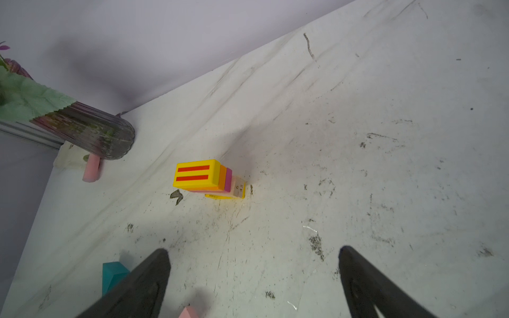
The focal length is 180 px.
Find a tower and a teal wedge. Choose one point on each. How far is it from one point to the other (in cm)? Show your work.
Tower: at (203, 178), depth ~ 20.5 cm
Teal wedge: at (112, 274), depth ~ 29.9 cm
Gap across the image ~ 24.2 cm
Depth gap = 29.9 - 20.5 = 9.4 cm
Straight-line distance = sqrt(gap across the image**2 + depth gap**2) = sqrt(24.2**2 + 9.4**2) = 26.0 cm
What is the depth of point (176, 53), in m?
0.415
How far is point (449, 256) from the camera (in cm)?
18.1
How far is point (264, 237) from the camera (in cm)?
25.5
